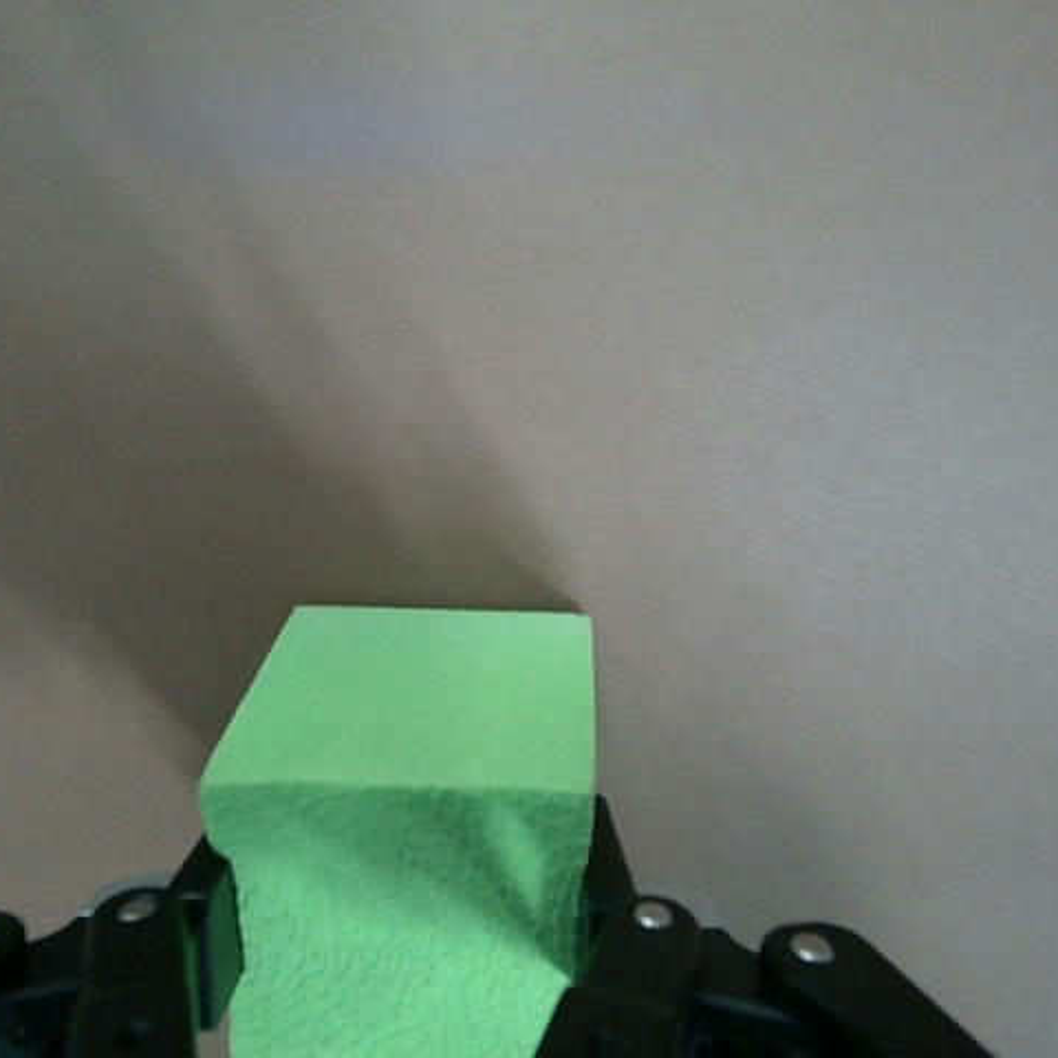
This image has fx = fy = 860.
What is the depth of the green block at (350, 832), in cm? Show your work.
Actual size ≈ 5.7 cm
Edge pixels: (208, 832), (589, 832)
Size in pixels = 589 - 208 = 381 px
Depth = focal length × actual size / size in pixels = 860 × 5.7 / 381 = 12.9 cm
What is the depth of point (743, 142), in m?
0.145
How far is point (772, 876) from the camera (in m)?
0.189
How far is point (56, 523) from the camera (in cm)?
17.0
